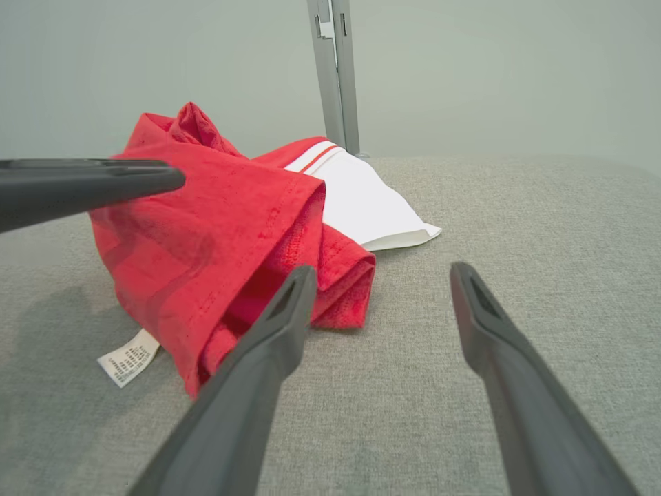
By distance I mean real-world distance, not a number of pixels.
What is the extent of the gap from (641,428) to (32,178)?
0.883ft

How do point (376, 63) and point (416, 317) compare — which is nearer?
point (416, 317)

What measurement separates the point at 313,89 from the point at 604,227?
1.828ft

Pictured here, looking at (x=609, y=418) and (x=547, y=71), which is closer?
(x=609, y=418)

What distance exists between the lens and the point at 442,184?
1.079 ft

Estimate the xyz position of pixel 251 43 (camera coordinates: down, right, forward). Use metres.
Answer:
(-0.370, -0.142, 0.627)

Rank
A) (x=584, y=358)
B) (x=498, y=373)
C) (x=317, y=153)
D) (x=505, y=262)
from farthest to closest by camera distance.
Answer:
1. (x=317, y=153)
2. (x=505, y=262)
3. (x=584, y=358)
4. (x=498, y=373)

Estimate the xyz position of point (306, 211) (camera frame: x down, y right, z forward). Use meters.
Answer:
(-0.019, -0.012, 0.183)

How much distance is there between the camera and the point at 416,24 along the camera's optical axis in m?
0.569

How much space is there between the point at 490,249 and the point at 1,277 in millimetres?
381

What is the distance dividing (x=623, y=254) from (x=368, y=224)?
0.190 meters

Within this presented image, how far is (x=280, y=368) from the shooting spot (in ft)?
0.263

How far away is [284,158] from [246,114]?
50.2cm

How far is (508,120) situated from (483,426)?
643 millimetres

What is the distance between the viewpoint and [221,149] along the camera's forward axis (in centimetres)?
21.6

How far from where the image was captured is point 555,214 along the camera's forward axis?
271mm

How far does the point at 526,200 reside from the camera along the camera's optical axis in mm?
291

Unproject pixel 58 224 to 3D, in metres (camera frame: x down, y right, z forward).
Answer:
(-0.022, -0.255, 0.342)

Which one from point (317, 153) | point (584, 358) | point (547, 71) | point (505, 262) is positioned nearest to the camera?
point (584, 358)

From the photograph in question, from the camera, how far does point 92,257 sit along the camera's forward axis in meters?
0.286

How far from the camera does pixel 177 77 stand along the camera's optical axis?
684 mm

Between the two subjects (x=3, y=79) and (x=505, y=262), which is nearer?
(x=505, y=262)

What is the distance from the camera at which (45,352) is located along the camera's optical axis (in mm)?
218
